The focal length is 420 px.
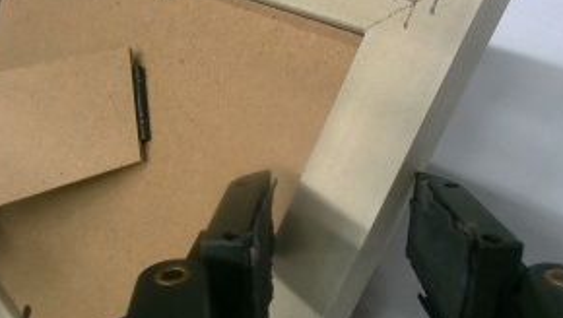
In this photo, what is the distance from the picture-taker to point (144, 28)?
0.580 feet

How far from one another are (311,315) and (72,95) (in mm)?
134

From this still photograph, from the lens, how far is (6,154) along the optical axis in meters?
0.173

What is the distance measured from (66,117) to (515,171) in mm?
173

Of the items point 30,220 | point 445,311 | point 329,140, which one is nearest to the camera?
point 445,311

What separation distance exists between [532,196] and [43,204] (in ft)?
0.677

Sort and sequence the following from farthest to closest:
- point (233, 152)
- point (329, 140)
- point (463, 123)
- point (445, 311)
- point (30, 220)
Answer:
point (30, 220)
point (463, 123)
point (233, 152)
point (329, 140)
point (445, 311)

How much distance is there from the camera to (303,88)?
119 millimetres

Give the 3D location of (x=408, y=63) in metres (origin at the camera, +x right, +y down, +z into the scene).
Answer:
(0.027, -0.020, 0.091)

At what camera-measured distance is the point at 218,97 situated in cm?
14.7

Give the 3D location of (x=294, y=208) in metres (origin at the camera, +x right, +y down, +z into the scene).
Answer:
(0.003, 0.012, 0.104)

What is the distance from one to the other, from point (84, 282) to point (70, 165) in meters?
0.049

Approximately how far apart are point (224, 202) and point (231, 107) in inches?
2.37

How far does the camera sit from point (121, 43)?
0.184 meters

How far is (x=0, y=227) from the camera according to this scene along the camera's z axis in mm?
220

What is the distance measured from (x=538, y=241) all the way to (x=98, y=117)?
16.9 cm

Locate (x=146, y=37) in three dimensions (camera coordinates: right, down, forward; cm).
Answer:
(-5.4, -4.9, 17.6)

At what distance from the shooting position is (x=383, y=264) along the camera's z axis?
0.512ft

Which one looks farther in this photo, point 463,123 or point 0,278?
point 0,278

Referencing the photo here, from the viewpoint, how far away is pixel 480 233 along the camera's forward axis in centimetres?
7.0

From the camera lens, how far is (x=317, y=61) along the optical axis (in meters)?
0.117

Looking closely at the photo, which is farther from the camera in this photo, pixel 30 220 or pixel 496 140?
pixel 30 220
